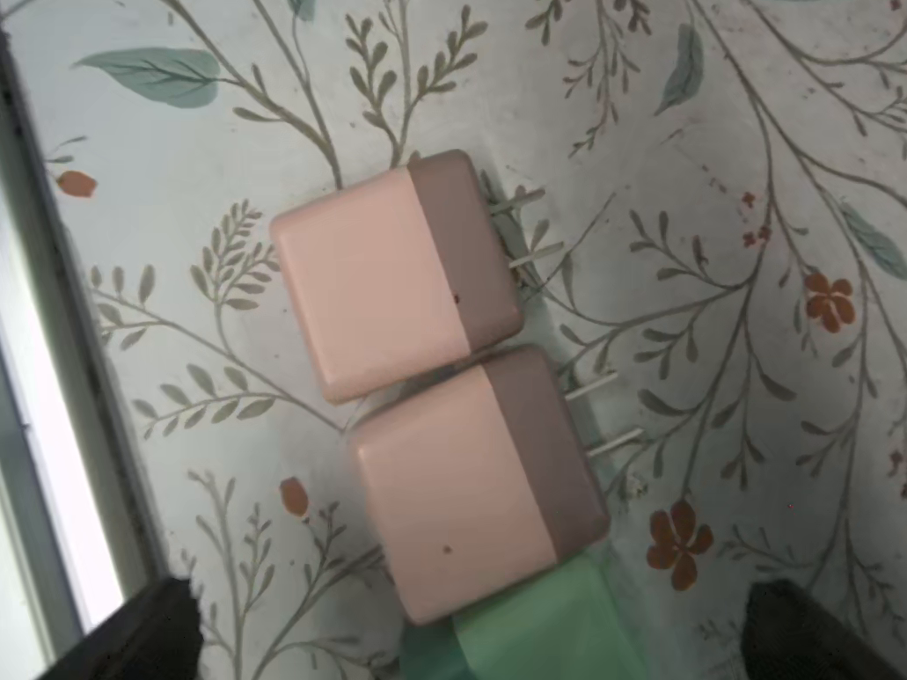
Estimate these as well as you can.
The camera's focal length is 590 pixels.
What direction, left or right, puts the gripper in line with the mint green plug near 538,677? Going by the photo, right.
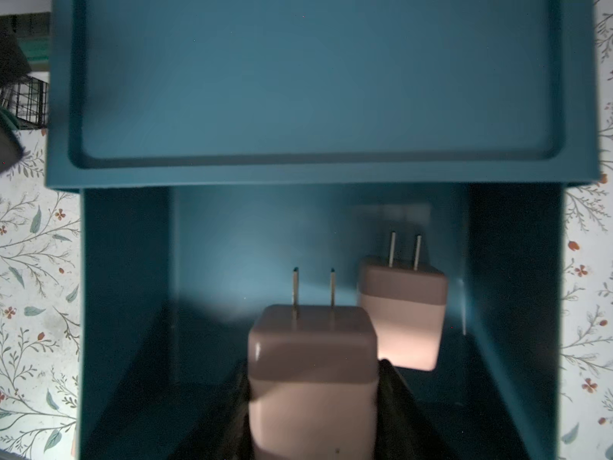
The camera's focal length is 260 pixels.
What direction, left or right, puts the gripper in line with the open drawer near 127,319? Going by the photo, left.
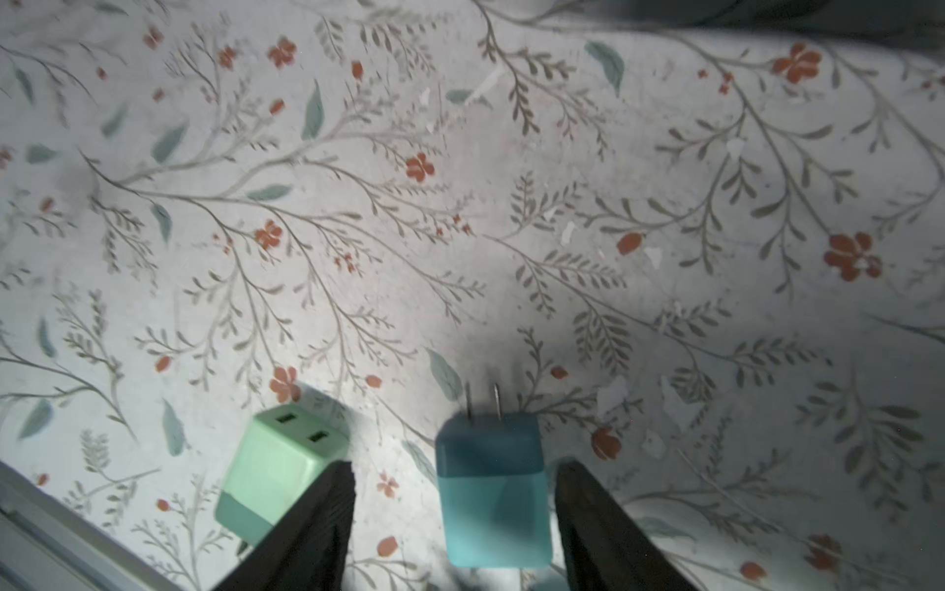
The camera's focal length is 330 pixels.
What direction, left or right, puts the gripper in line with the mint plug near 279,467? Going by the photo, left.
